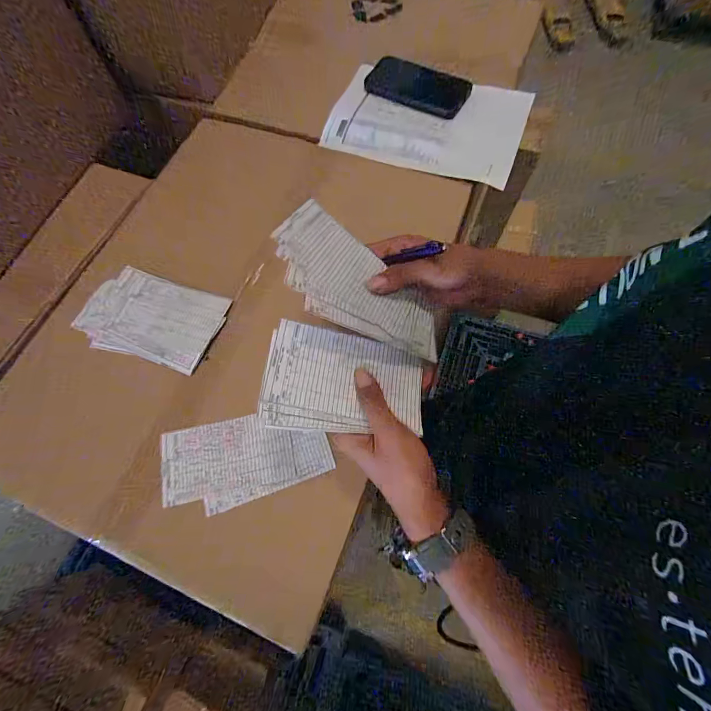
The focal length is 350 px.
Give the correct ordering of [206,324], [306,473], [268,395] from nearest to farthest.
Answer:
[268,395] < [306,473] < [206,324]

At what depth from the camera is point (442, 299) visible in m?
0.362

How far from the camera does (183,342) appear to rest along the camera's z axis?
1.406 ft

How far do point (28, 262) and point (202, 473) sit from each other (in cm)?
43.4

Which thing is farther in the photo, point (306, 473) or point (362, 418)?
point (306, 473)

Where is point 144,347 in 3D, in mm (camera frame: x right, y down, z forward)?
(-261, -9, 433)

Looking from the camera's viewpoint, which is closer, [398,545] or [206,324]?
[398,545]

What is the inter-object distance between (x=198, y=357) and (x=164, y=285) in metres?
0.123

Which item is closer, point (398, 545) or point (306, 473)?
point (398, 545)

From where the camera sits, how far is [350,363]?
0.332 metres

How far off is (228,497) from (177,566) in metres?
0.080

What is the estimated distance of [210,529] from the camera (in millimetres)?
390

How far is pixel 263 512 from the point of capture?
420 mm

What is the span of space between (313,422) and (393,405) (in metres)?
0.079

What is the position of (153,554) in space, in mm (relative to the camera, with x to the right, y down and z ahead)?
(-206, 203, 357)

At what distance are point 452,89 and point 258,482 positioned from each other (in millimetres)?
658

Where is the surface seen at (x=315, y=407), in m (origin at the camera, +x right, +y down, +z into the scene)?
(-0.035, 0.045, 0.305)

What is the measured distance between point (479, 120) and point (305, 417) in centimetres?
54.4

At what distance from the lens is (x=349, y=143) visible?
0.543 metres

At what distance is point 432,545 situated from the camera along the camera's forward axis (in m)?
0.287

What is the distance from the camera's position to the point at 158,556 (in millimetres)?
357

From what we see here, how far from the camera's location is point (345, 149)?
54.3cm

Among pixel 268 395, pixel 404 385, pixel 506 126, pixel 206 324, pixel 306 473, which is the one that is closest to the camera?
pixel 268 395
